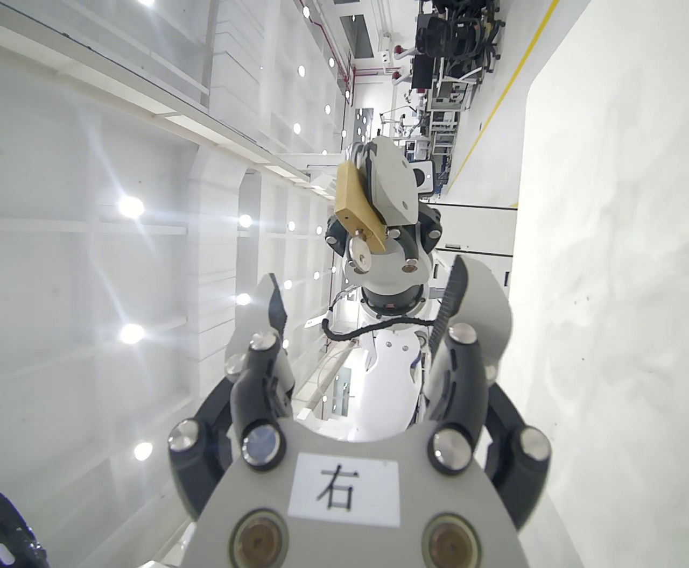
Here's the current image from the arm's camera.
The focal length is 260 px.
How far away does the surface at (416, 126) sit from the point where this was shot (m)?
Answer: 6.30 m
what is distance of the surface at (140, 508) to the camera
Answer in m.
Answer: 3.38 m
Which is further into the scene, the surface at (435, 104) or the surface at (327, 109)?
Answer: The surface at (327, 109)
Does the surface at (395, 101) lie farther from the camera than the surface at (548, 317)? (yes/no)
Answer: Yes
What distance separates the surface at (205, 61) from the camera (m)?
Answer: 3.75 m
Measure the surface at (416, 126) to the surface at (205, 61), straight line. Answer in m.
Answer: 4.71 m
